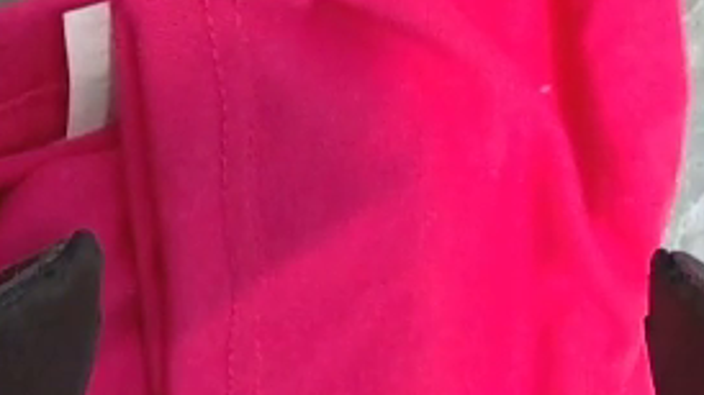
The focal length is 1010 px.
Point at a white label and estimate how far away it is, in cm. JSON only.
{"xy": [86, 24], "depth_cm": 15.8}
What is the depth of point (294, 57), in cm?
18.4
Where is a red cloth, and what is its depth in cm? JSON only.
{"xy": [376, 180], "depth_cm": 20.1}
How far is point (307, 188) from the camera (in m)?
0.188
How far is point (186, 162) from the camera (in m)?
0.169
